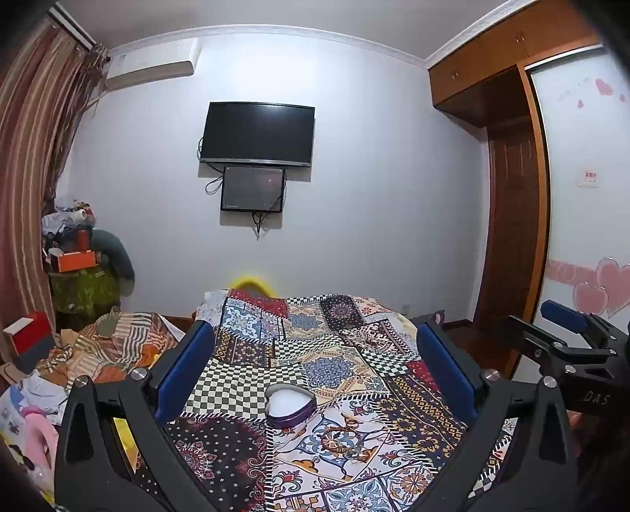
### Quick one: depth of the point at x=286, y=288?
1.64 meters

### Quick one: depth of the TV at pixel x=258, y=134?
1.39 meters

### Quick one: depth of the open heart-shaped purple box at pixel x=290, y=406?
0.39 meters

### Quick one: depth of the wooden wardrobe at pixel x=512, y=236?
1.56 meters

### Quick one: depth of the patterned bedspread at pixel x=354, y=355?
0.61 meters

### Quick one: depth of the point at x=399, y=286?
1.82 meters

